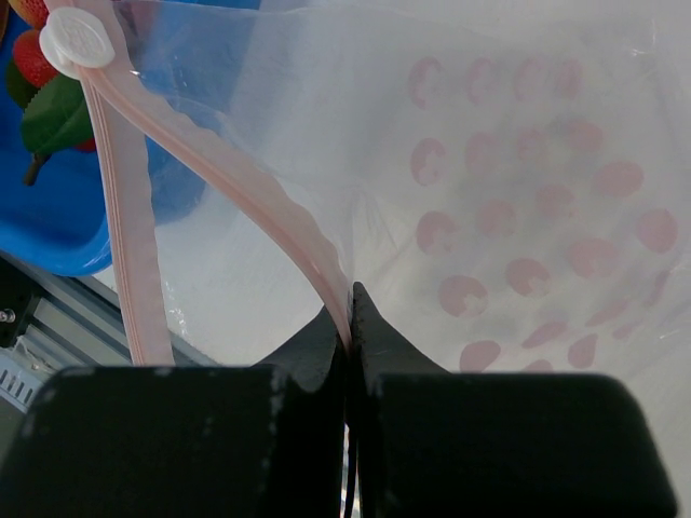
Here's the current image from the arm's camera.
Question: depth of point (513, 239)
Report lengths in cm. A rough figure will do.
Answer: 28 cm

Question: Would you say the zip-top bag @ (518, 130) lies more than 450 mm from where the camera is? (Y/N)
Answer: N

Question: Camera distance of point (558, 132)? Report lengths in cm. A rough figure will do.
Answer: 26 cm

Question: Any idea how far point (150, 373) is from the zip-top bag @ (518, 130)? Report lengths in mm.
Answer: 278 mm

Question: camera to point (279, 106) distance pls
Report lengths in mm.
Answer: 300 mm

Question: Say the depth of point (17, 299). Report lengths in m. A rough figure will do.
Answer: 0.37 m

